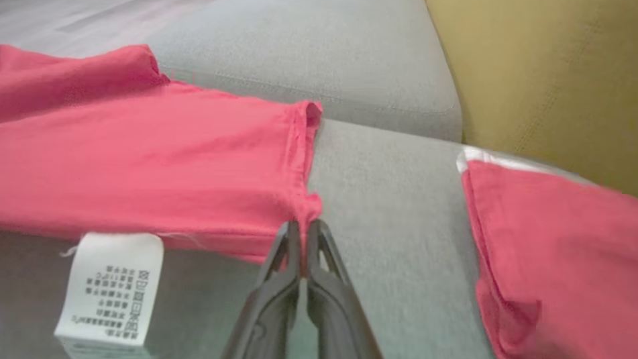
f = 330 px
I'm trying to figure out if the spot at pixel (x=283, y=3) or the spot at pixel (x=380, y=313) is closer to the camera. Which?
the spot at pixel (x=380, y=313)
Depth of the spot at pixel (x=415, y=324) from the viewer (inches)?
around 6.6 in
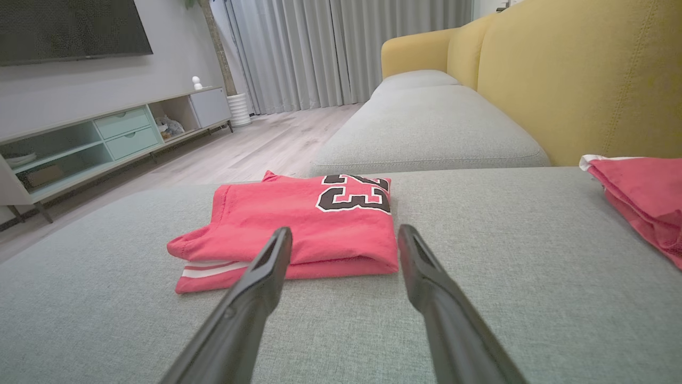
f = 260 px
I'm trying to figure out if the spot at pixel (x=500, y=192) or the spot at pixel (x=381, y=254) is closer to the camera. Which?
the spot at pixel (x=381, y=254)
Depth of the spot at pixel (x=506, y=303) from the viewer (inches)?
around 7.2 in
